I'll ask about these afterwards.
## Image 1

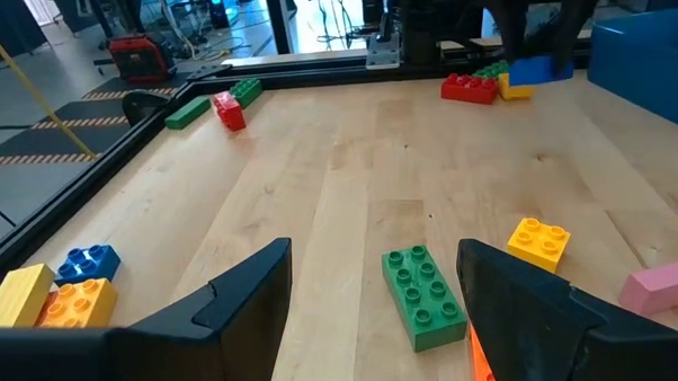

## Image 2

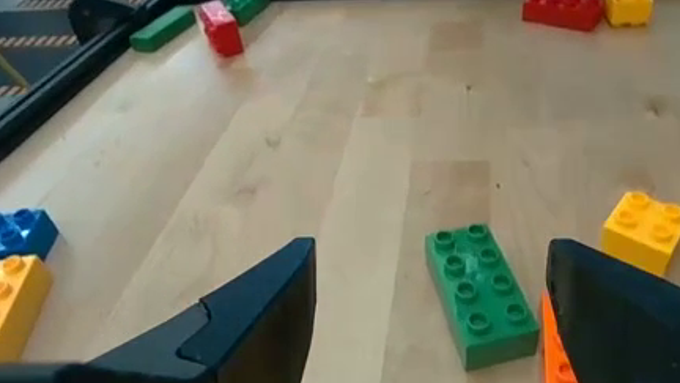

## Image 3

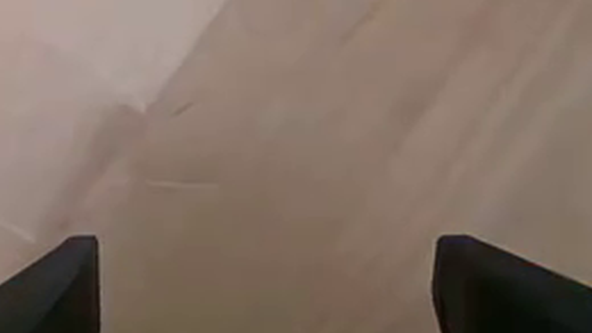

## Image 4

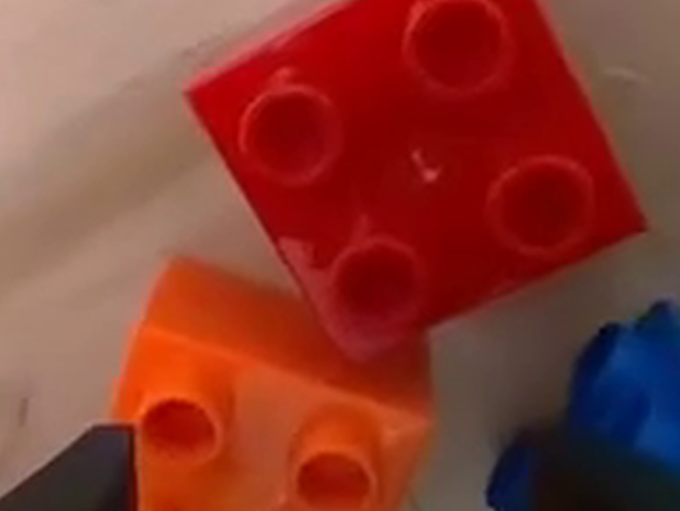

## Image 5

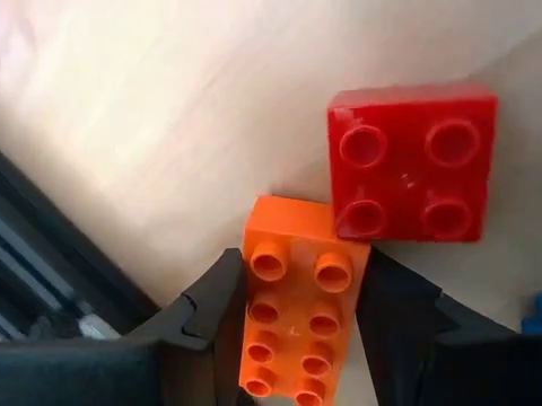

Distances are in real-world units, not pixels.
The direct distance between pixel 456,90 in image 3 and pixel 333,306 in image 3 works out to five centimetres.
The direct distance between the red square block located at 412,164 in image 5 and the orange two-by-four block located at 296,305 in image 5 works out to five centimetres.
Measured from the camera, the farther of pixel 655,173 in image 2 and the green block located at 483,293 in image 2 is pixel 655,173 in image 2.
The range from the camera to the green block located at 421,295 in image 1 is twenty-two centimetres.
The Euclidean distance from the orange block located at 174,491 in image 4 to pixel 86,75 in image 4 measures five centimetres.
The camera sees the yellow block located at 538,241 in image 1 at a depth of twenty-four centimetres.
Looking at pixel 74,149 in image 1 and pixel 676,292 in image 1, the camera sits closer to pixel 676,292 in image 1.
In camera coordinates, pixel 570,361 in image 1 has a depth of six centimetres.
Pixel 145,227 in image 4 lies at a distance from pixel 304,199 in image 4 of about three centimetres.
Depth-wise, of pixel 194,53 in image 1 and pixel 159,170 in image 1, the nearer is pixel 159,170 in image 1.
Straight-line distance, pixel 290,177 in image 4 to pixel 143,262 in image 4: three centimetres.
